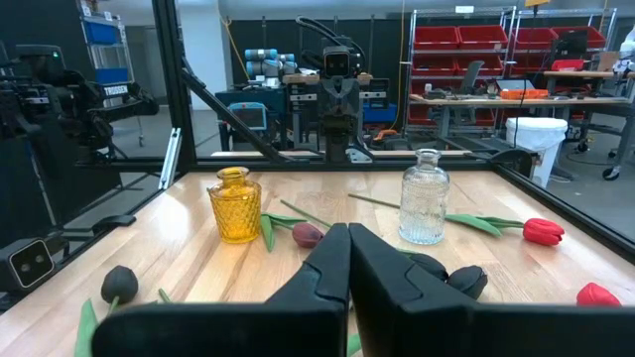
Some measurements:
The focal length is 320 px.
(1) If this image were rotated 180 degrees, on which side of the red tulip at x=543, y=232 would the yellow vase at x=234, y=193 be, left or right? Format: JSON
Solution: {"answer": "right"}
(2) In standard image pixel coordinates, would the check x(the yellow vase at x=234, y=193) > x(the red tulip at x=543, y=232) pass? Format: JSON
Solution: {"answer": "no"}
